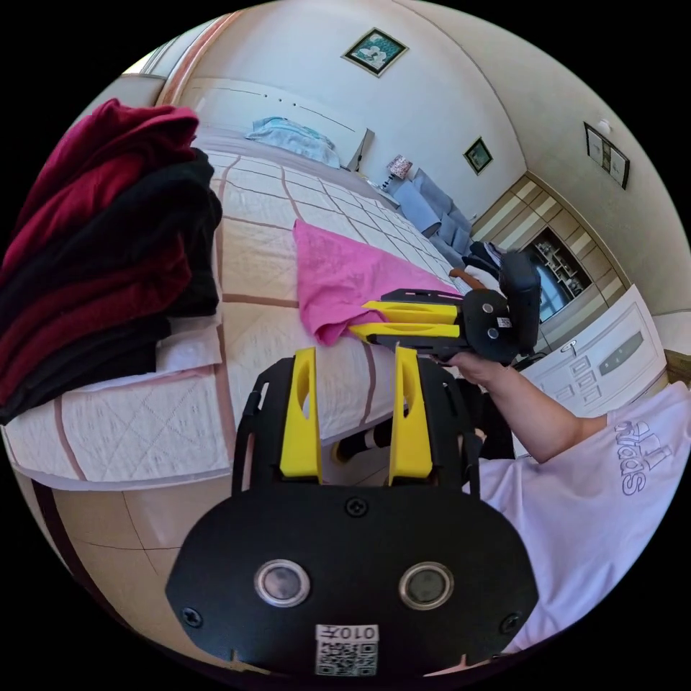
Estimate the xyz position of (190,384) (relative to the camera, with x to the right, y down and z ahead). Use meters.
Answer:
(-0.130, 0.026, 0.136)

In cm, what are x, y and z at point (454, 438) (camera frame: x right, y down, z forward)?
(4.2, 3.3, 6.8)

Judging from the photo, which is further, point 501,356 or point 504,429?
point 504,429

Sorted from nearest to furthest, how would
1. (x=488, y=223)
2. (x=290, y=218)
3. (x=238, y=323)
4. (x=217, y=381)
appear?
1. (x=217, y=381)
2. (x=238, y=323)
3. (x=290, y=218)
4. (x=488, y=223)

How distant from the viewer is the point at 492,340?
0.518 feet

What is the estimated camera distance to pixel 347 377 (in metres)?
0.238

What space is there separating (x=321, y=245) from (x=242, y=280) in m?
0.156

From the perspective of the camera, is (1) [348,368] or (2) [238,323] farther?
(1) [348,368]

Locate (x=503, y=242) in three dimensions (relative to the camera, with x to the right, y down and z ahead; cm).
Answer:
(293.3, -206.8, 278.7)

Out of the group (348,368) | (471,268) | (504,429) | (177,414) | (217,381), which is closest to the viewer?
(177,414)

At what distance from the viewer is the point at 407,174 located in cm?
183.4

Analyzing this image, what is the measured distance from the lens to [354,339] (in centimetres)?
26.5

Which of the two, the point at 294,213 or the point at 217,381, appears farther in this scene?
the point at 294,213

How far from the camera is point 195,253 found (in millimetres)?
103

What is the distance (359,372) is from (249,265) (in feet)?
0.653

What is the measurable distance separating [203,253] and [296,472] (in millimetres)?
146

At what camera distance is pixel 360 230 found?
52.1 cm

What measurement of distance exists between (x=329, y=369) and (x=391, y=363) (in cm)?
10.4

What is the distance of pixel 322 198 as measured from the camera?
1.792 feet

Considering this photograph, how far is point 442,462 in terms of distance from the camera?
6.1 cm

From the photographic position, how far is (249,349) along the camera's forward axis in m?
0.182

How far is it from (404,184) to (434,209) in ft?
1.982

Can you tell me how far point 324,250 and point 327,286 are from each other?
8.8 centimetres
